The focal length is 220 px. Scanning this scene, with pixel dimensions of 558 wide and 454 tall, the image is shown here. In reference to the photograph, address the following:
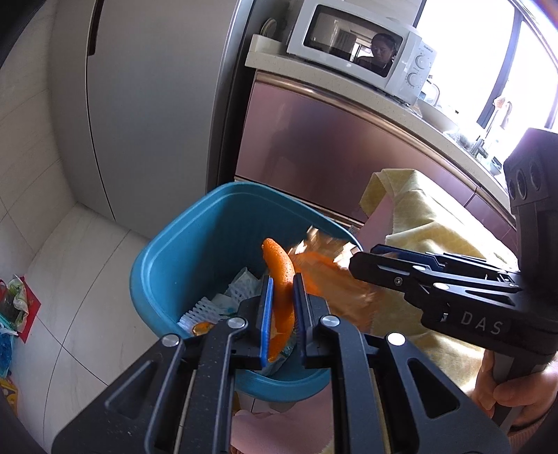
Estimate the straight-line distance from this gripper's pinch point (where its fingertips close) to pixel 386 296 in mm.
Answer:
96

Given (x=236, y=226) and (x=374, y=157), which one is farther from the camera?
(x=374, y=157)

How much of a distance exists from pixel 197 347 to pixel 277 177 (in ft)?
1.855

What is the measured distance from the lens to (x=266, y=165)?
1.914 ft

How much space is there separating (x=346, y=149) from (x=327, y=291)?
1.439 feet

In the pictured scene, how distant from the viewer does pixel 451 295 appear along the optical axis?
5.9 cm

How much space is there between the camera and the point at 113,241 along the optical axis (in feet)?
2.564

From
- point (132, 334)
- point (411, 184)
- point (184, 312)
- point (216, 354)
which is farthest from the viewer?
point (132, 334)

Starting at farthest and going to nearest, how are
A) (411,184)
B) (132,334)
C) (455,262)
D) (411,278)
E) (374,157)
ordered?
1. (132,334)
2. (374,157)
3. (411,184)
4. (455,262)
5. (411,278)

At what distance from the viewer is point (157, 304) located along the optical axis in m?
0.133

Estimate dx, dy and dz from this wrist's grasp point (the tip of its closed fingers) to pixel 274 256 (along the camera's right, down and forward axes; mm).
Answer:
(-4, -15, 7)

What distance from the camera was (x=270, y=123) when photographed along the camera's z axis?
49.4 cm

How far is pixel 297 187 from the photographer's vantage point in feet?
2.008

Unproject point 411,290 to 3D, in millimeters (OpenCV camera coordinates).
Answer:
(67, 33, 93)

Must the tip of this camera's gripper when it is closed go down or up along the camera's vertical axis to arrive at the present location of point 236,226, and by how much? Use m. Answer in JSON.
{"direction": "up", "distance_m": 0.035}

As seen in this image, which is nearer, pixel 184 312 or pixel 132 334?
pixel 184 312

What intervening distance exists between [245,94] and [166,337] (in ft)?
1.920

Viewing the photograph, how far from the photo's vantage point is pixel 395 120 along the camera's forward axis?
409 mm

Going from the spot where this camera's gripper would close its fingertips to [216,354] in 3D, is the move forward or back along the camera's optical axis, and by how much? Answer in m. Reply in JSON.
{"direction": "back", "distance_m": 0.070}

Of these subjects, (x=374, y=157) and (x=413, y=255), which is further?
(x=374, y=157)

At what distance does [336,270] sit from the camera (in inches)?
6.25

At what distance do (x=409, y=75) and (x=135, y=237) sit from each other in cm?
125.1

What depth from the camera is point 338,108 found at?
0.432m

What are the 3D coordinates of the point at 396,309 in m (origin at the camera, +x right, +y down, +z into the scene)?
(0.092, 0.067, 0.145)

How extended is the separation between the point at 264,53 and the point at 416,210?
0.444 metres

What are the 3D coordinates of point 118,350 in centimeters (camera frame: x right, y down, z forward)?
(-59.8, 45.8, 51.7)

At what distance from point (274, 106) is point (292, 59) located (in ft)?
0.491
